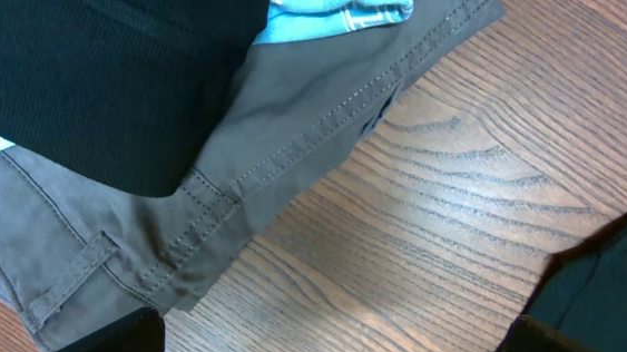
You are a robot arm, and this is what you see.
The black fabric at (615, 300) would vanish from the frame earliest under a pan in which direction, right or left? left
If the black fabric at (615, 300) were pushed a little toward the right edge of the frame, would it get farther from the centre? yes
